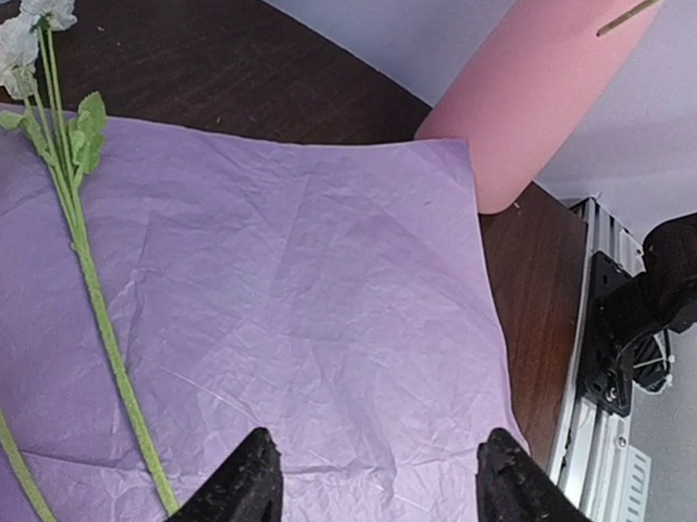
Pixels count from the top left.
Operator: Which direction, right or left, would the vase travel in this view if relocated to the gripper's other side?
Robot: Left
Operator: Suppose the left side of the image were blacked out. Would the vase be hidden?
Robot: No
